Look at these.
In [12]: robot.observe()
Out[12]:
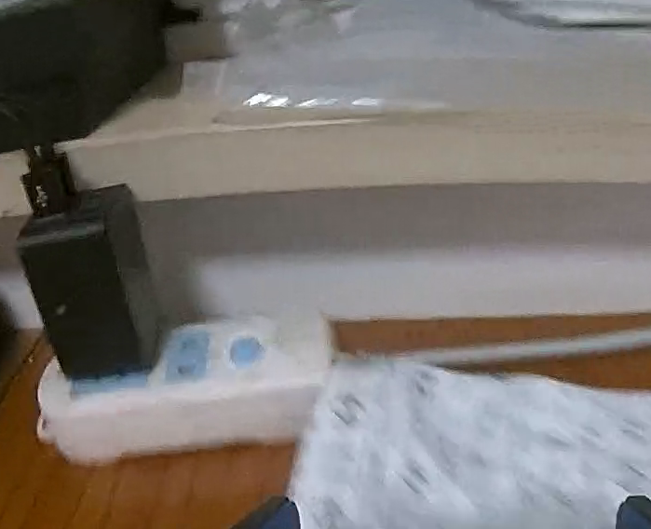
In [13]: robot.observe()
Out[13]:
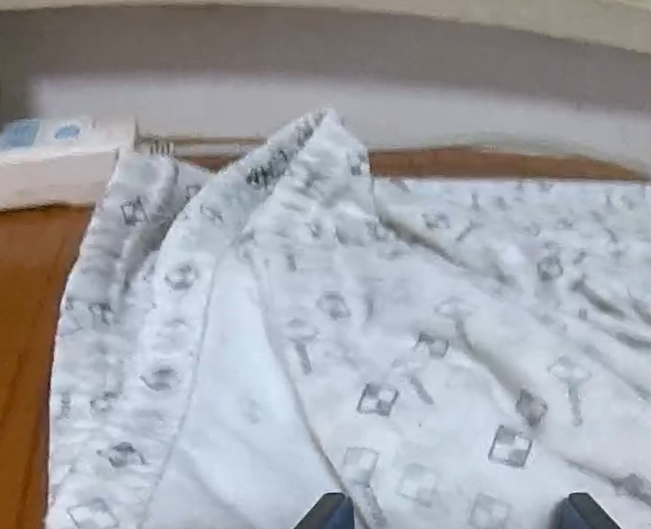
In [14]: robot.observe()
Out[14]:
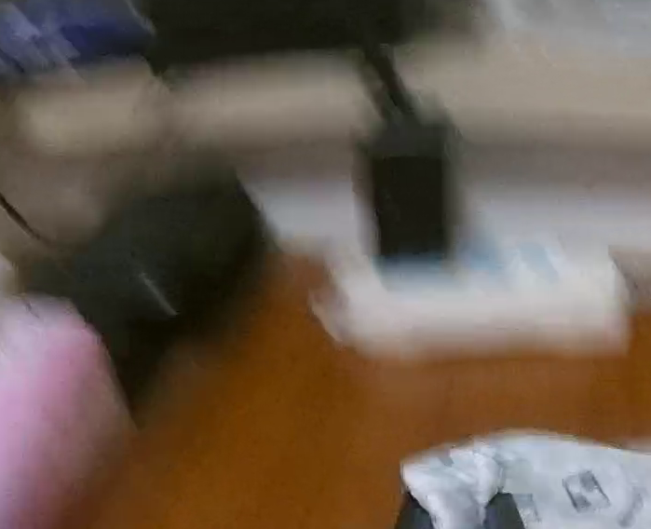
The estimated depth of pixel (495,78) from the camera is 28.9 cm.
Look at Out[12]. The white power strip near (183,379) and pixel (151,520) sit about 5.7 cm from each other.
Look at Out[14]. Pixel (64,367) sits 22.5 cm from the camera.
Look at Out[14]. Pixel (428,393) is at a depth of 26.6 cm.
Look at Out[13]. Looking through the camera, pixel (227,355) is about 19.7 cm away.
